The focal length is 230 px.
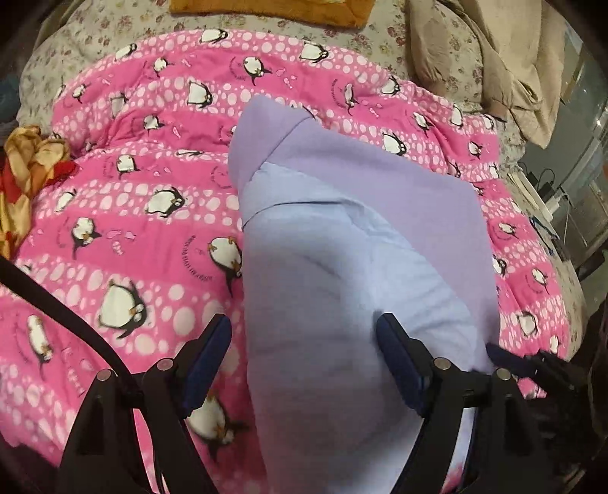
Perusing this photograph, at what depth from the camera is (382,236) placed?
0.146 m

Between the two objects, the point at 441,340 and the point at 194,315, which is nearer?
the point at 441,340

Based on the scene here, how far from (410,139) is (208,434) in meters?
0.525

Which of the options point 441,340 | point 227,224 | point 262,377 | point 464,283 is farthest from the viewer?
point 227,224

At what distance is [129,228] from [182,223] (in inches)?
2.50

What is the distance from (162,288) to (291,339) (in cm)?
12.5

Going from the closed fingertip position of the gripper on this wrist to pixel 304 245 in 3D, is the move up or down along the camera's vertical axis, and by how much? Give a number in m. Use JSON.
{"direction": "up", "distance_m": 0.040}

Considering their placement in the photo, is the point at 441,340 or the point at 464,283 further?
the point at 464,283

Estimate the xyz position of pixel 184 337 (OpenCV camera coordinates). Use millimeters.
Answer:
(-87, 60, 147)

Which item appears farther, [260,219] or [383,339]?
[260,219]

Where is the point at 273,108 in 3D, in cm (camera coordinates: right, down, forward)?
(-2.5, -11.8, 16.1)

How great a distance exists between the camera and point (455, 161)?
1.331ft

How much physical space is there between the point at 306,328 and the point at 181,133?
0.362 meters

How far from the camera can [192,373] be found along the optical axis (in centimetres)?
6.7

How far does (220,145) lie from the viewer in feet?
1.112

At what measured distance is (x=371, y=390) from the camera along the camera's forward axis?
93 mm

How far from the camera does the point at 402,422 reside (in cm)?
9.0

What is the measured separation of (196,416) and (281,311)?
10.3 cm

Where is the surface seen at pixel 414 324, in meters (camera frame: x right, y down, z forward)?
(0.066, 0.041, 0.123)

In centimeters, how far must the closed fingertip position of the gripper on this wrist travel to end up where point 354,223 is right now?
6.4

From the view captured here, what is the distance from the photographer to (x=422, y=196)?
0.176 m

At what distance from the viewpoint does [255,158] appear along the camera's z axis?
16.7 centimetres

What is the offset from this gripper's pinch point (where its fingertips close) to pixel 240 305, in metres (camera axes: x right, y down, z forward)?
(-0.050, 0.006, 0.047)

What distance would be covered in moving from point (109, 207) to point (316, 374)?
0.280m

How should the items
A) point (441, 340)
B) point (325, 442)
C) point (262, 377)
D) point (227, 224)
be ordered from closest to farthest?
point (325, 442), point (262, 377), point (441, 340), point (227, 224)

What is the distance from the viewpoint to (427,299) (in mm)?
132

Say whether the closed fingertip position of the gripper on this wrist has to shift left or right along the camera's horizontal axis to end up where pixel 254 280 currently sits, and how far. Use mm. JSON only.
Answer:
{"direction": "left", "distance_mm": 28}
